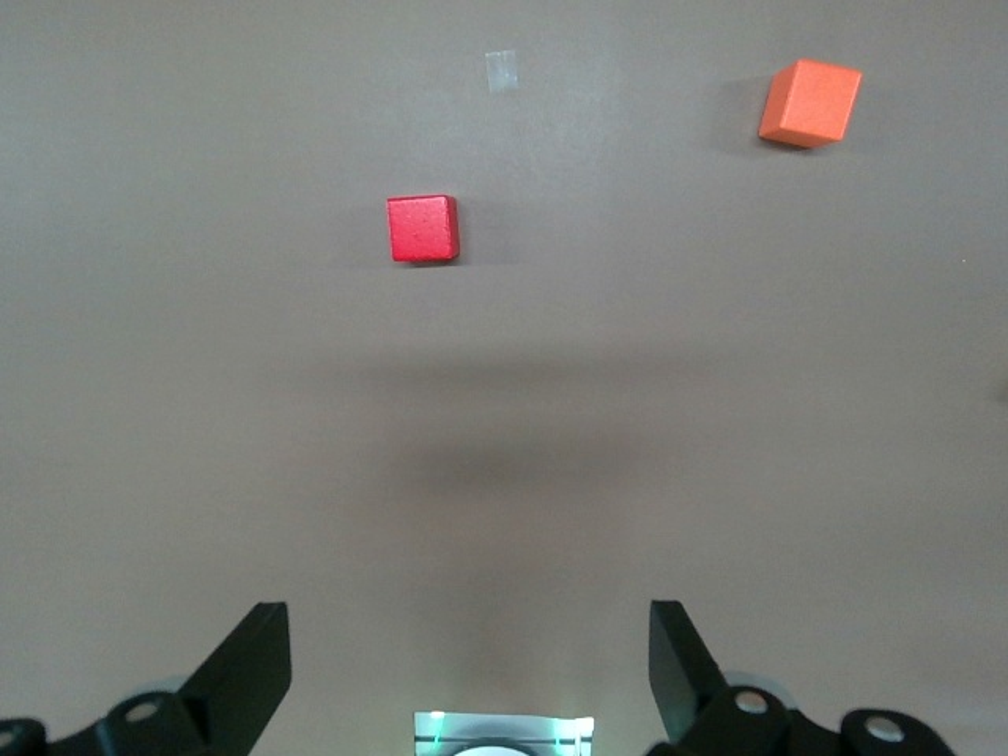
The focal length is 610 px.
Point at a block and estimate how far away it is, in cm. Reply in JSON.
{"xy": [810, 101], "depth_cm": 45.8}
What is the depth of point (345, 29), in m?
0.491
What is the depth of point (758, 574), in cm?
60.7
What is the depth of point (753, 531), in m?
0.595
